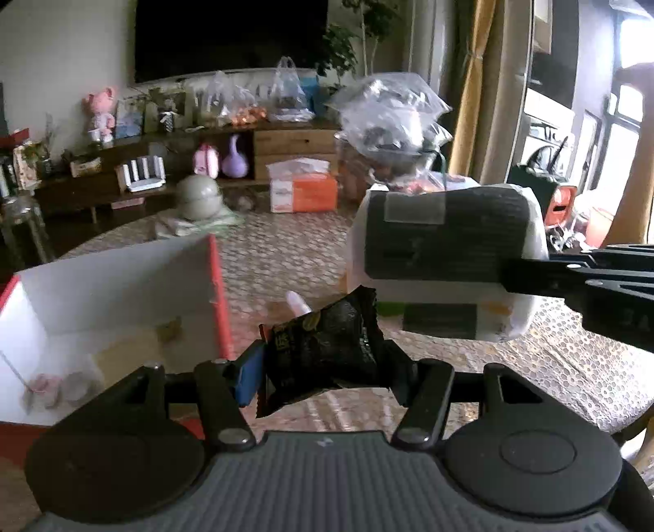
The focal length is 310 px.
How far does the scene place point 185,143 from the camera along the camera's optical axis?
164.6 centimetres

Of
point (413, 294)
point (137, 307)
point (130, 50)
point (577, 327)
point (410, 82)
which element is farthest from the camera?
point (130, 50)

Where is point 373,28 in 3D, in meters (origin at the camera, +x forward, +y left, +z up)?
(1.361, -0.287, 1.427)

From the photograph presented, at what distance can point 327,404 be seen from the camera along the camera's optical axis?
270mm

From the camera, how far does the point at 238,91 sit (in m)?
1.476

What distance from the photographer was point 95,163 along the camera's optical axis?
137.1 cm

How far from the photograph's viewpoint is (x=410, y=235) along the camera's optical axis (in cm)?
16.0

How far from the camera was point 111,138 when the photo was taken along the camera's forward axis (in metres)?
1.467

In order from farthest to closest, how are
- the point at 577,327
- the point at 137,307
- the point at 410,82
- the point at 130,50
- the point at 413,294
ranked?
the point at 130,50
the point at 410,82
the point at 577,327
the point at 137,307
the point at 413,294

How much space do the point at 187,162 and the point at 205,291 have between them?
172.6 centimetres

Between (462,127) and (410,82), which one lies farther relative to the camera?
(462,127)

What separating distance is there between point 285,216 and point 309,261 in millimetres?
161

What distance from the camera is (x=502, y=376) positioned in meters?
0.082

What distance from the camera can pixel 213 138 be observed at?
158.0 cm

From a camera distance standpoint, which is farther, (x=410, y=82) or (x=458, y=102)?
(x=458, y=102)

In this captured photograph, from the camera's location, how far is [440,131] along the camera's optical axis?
22.29 inches

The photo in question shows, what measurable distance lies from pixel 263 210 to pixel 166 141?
1316mm

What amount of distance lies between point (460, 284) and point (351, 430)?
0.170 meters

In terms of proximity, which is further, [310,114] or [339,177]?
[310,114]

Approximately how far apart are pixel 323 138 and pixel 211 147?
25.49 inches

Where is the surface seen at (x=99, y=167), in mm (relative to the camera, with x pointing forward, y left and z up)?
(1414, 1371, 636)

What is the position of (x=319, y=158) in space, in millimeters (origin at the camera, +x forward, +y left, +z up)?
(1674, 29, 651)

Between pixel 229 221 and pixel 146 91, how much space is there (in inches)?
64.50
